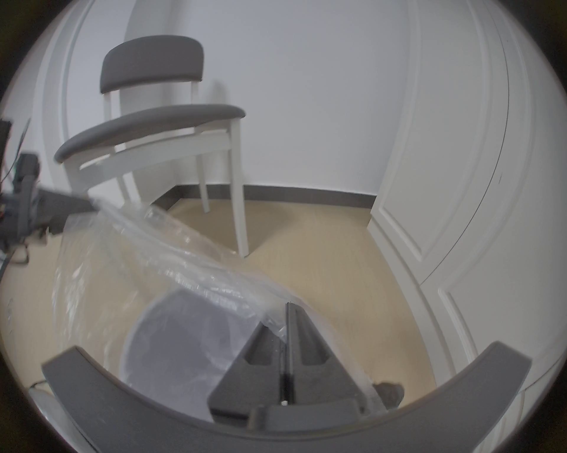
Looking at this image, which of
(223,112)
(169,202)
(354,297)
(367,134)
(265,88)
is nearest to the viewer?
(223,112)

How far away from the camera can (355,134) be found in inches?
24.75

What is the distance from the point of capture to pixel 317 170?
748 millimetres

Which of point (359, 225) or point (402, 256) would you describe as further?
point (359, 225)

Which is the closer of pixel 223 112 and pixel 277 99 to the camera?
pixel 223 112

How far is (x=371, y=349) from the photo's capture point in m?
0.29

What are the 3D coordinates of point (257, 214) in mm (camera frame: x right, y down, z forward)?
(-123, -60, 739)

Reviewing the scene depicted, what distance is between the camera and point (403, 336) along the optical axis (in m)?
0.30

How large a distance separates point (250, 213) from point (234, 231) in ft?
0.50

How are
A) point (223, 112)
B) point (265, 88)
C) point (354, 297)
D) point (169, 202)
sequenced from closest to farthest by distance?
point (223, 112), point (354, 297), point (265, 88), point (169, 202)

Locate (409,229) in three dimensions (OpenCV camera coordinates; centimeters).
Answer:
(41.2, 0.6, 41.2)

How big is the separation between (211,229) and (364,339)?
2.197ft

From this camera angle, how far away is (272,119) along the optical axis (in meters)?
0.60

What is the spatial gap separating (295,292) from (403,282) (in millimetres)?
376

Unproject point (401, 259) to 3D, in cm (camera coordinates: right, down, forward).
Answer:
(41.3, 11.2, 44.7)

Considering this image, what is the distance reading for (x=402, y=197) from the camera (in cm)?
44.7

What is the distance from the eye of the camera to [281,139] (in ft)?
2.17

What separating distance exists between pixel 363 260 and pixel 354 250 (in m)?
0.06

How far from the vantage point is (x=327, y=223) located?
2.343 feet

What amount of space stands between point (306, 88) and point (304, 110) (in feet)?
0.33

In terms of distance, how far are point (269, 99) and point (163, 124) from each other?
557mm

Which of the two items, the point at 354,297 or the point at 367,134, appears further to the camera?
the point at 367,134

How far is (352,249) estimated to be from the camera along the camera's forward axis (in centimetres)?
58.6
